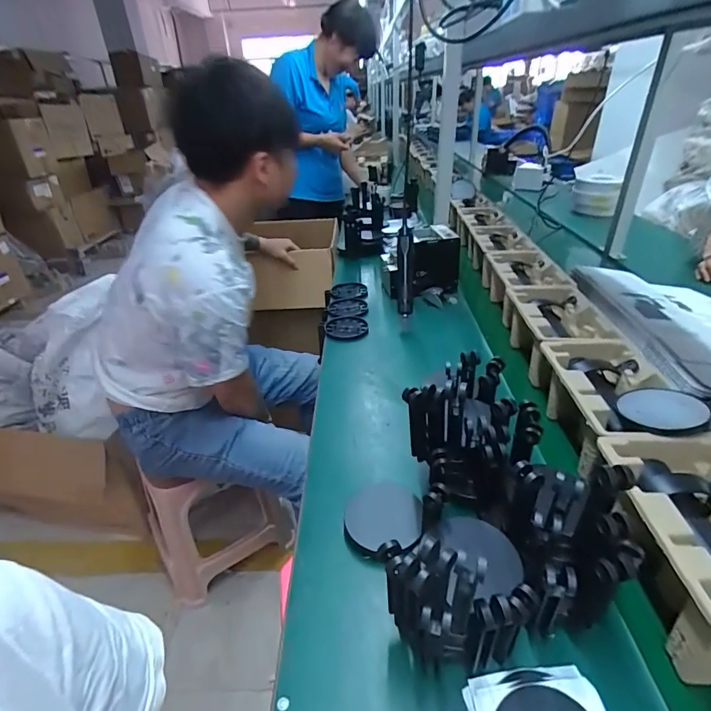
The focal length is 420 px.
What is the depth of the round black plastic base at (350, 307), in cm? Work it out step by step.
Endpoints: (327, 309), (368, 307)
Real span ~ 10.1 cm
Apparent span = sqrt((368 - 327)**2 + (309 - 307)**2) = 41 px
Depth = focal length * real span / apparent span = 420 * 10.1 / 41 = 103.5 cm
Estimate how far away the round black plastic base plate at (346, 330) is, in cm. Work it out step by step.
Endpoints: (324, 331), (368, 328)
Real span ~ 10.1 cm
Apparent span = sqrt((368 - 324)**2 + (331 - 328)**2) = 44 px
Depth = focal length * real span / apparent span = 420 * 10.1 / 44 = 96.4 cm
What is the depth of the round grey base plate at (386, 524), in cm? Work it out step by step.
Endpoints: (343, 519), (422, 519)
Real span ~ 9.7 cm
Apparent span = 422 - 343 = 79 px
Depth = focal length * real span / apparent span = 420 * 9.7 / 79 = 51.6 cm
